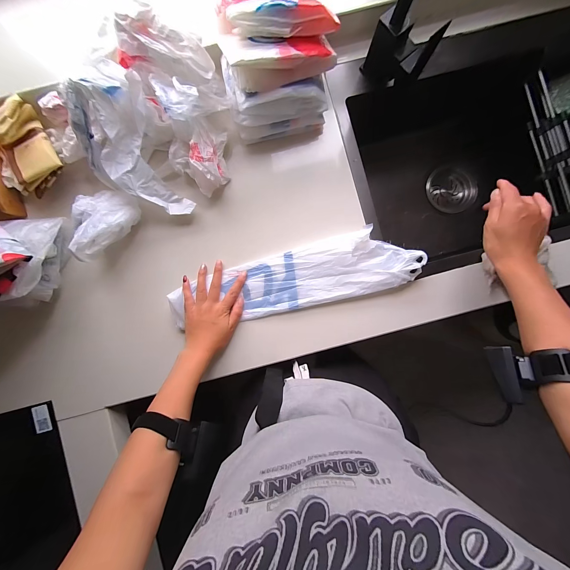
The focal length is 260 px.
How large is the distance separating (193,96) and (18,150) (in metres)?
0.34

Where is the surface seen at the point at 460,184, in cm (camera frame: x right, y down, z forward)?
(51.6, -29.4, 75.2)

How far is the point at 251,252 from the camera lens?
568mm

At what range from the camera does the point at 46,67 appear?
72.1 centimetres

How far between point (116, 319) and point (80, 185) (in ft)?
0.94

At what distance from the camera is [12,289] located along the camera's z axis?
39.4cm

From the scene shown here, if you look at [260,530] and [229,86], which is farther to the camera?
[229,86]

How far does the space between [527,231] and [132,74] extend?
62.1 centimetres

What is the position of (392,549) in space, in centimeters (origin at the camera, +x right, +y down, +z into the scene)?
(6.3, 15.5, 15.0)

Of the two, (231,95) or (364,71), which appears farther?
(364,71)

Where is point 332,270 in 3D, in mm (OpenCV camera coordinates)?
(88, -27, 472)

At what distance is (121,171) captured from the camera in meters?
0.43

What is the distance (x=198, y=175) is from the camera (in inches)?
18.05

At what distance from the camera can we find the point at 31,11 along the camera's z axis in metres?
0.66

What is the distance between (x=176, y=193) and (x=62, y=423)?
1.573 feet

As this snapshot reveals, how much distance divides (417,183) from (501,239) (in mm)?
437

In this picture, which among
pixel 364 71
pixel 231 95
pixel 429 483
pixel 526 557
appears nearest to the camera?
pixel 526 557

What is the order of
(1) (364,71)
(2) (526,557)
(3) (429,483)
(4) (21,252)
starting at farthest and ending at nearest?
1. (1) (364,71)
2. (4) (21,252)
3. (3) (429,483)
4. (2) (526,557)

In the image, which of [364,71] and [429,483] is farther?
[364,71]

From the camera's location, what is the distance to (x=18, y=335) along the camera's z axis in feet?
1.56

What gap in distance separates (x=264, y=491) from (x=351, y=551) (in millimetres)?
75

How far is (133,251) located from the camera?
1.631 feet

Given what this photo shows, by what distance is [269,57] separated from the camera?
1.261ft
